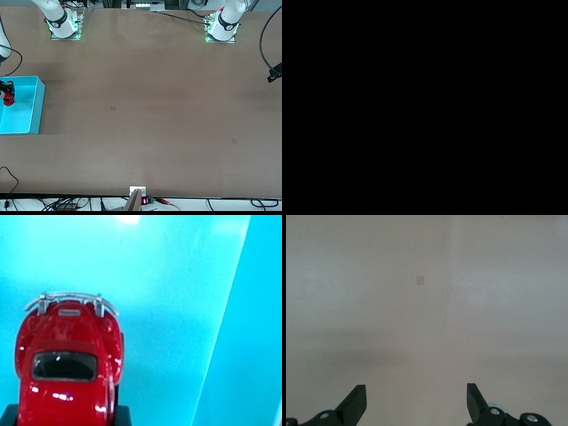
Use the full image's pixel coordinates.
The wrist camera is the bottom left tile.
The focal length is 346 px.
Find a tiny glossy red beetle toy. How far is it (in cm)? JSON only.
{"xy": [68, 393], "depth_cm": 12.8}
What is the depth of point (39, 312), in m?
0.156
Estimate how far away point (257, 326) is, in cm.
27.3
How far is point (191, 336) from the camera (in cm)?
32.4
